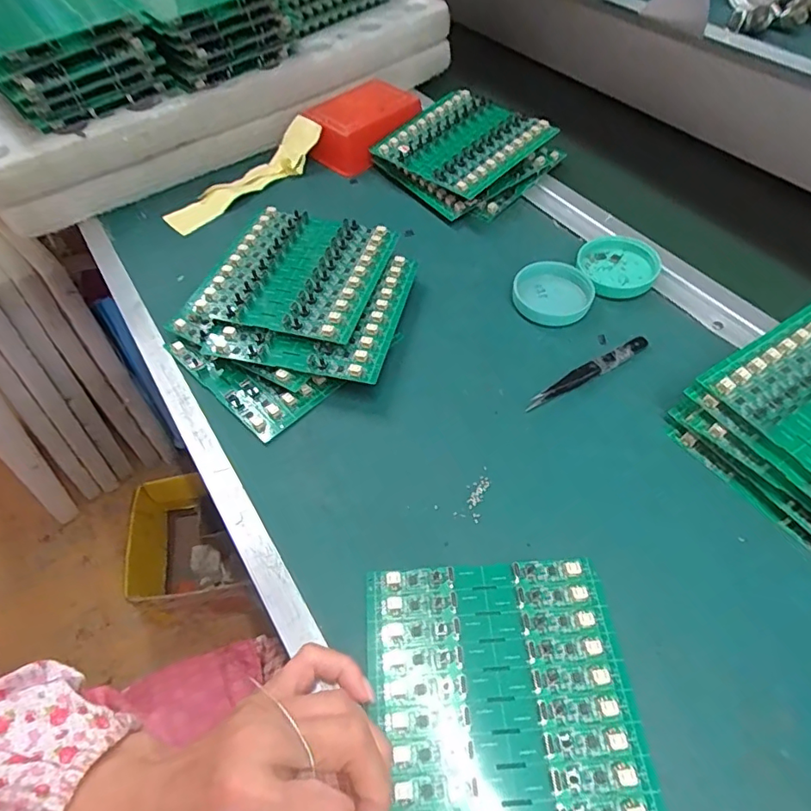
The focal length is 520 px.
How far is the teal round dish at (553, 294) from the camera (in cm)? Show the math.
Edge pixels: (511, 294), (595, 294)
True size parallel to the image plane: about 7.0 cm
Apparent size = 595 - 511 = 84 px
Distance from the camera = focal length * true size / apparent size = 520 * 7.0 / 84 = 43.3 cm
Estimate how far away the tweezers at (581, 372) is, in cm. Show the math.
Edge pixels: (530, 402), (647, 340)
True size parallel to the image plane: about 9.9 cm
Apparent size = sqrt((647 - 530)^2 + (402 - 340)^2) = 132 px
Distance from the camera = focal length * true size / apparent size = 520 * 9.9 / 132 = 39.0 cm
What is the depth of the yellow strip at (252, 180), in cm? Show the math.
Edge pixels: (180, 235), (321, 128)
True size parallel to the image plane: about 18.6 cm
Apparent size = sqrt((321 - 180)^2 + (235 - 128)^2) = 177 px
Distance from the camera = focal length * true size / apparent size = 520 * 18.6 / 177 = 54.6 cm
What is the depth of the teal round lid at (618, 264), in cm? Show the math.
Edge pixels: (575, 266), (661, 266)
True size parallel to the image plane: about 7.4 cm
Apparent size = 661 - 575 = 86 px
Distance from the camera = focal length * true size / apparent size = 520 * 7.4 / 86 = 44.7 cm
